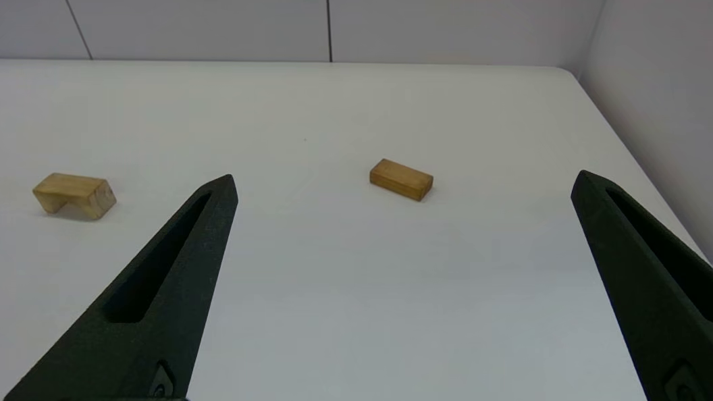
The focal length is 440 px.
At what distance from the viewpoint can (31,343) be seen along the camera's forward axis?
1.021ft

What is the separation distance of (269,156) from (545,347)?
34.1cm

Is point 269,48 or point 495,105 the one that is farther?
point 269,48

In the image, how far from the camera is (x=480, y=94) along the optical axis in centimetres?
61.5

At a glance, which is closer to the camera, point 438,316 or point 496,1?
point 438,316

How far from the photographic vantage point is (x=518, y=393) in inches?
10.72

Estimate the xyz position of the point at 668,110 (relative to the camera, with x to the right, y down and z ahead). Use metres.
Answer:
(0.336, -0.097, 0.463)

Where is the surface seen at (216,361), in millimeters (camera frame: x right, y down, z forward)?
(-95, 110, 296)

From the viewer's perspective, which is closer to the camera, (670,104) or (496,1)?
(670,104)

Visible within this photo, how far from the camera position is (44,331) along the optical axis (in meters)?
0.319

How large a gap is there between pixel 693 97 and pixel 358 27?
42.8 centimetres

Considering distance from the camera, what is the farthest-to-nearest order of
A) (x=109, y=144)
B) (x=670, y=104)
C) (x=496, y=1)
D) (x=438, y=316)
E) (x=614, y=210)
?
(x=496, y=1) → (x=109, y=144) → (x=670, y=104) → (x=438, y=316) → (x=614, y=210)

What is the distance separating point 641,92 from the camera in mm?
515

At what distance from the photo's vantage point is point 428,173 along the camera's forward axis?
0.466 metres

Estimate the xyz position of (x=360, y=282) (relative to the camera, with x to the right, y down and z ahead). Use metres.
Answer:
(0.004, 0.066, 0.348)

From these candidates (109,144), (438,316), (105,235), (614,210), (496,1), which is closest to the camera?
(614,210)

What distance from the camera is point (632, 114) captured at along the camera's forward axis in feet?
1.748

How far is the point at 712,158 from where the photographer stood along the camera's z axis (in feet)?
1.302

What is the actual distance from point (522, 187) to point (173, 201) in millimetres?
351

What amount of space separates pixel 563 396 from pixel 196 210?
264 millimetres

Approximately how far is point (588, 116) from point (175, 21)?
602 mm

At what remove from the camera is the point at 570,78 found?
654 mm

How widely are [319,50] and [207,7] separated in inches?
6.80
